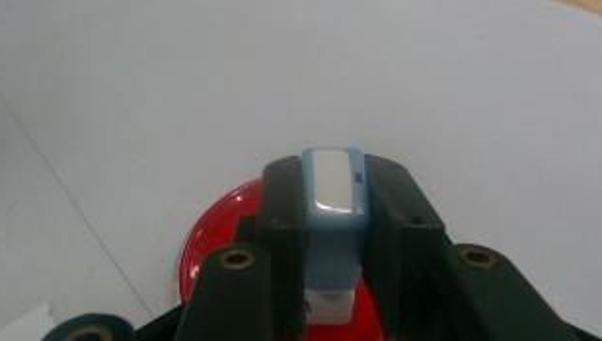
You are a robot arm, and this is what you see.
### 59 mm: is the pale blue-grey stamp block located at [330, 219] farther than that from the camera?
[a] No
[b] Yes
[b]

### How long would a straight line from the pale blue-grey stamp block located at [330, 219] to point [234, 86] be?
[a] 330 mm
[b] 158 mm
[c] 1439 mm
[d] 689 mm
[b]

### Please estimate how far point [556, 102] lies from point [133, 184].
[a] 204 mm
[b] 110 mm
[a]

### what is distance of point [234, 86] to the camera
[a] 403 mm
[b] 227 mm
[b]

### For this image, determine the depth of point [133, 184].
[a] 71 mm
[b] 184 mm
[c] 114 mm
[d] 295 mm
[b]

